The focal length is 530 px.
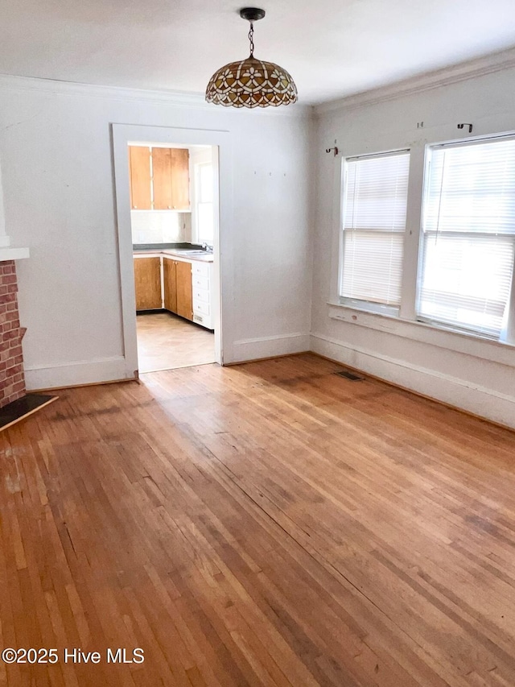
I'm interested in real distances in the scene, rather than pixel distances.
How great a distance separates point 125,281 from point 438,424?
297 cm

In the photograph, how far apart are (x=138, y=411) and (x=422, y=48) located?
332cm

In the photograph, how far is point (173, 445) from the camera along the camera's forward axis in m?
3.63

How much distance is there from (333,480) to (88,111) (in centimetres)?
360

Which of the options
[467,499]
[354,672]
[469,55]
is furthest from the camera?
[469,55]

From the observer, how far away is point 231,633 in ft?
6.58

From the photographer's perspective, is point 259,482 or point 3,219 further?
point 3,219

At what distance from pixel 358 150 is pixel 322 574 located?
156 inches

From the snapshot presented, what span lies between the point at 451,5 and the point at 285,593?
9.84 feet

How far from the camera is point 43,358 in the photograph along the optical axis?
4656 mm

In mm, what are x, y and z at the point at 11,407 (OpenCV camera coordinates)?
(-1982, 513, 4254)

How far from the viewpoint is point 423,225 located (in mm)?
4406

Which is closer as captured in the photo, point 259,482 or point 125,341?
point 259,482

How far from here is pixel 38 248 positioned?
14.7 ft

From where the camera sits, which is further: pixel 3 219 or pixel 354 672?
pixel 3 219

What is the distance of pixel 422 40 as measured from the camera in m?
3.32

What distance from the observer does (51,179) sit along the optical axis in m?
4.42

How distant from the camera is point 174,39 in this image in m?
3.28

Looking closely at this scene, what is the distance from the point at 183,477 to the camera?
10.5ft

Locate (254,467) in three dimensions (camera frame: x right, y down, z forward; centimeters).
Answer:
(-2, 78, 332)

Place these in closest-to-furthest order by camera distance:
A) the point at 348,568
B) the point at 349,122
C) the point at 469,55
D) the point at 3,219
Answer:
the point at 348,568
the point at 469,55
the point at 3,219
the point at 349,122

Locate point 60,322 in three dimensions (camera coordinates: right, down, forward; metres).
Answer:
(-1.74, -0.19, 4.67)

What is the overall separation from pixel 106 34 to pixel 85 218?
173 centimetres
